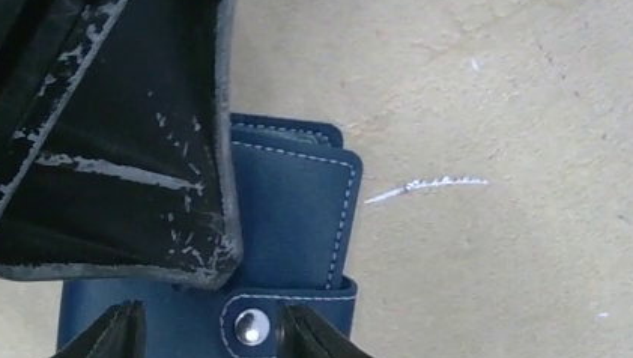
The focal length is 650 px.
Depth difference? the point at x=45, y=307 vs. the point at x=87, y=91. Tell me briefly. Roughly 7.9 cm farther from the camera.
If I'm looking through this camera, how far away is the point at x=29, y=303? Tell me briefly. 19.1 cm.
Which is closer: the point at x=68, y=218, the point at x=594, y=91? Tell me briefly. The point at x=68, y=218 is nearer.
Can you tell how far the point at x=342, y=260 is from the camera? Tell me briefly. 18.2 cm or so.
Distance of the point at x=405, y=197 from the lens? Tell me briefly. It's about 19.6 cm away.
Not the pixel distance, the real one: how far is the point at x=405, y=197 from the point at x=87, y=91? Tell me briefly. approx 10.9 cm
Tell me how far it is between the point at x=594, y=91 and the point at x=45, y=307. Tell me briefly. Best guess: 17.3 cm.
